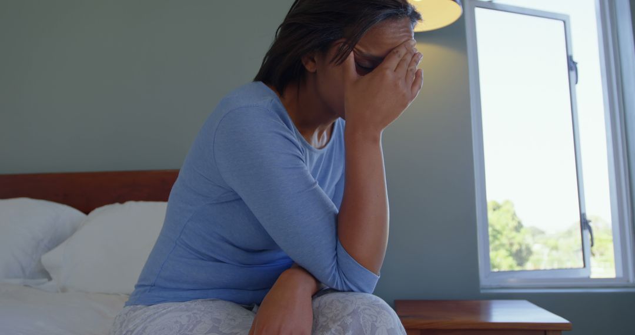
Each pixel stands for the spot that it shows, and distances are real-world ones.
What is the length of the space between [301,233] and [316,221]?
32 mm

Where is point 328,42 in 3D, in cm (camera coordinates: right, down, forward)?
(2, -23, 93)

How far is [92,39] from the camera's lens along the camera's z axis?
2295mm

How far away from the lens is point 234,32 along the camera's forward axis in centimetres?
225

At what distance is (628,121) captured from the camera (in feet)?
7.33

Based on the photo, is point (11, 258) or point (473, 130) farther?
point (473, 130)

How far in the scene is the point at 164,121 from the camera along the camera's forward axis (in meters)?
2.22

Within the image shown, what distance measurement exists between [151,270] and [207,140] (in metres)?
0.27

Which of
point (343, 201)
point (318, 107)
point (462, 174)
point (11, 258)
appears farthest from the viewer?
point (462, 174)

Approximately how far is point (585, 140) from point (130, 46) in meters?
2.13

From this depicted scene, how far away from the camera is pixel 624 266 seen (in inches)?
85.8

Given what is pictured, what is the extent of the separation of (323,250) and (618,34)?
2.15 metres

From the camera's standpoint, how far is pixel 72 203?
6.96 ft

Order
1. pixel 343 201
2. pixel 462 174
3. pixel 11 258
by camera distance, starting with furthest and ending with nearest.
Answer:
pixel 462 174 > pixel 11 258 > pixel 343 201

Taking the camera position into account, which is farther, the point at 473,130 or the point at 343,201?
the point at 473,130

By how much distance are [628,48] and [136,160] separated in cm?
224

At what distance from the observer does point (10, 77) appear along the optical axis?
2.32m

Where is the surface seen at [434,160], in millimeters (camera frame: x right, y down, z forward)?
(494, -31, 2117)

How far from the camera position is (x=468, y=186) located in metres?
2.09

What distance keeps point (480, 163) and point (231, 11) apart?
1.31 metres

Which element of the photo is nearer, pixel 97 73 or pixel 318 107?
pixel 318 107

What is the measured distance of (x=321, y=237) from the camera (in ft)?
2.64

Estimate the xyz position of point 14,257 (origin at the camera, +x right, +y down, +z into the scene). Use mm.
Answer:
(-1065, 315, 1765)
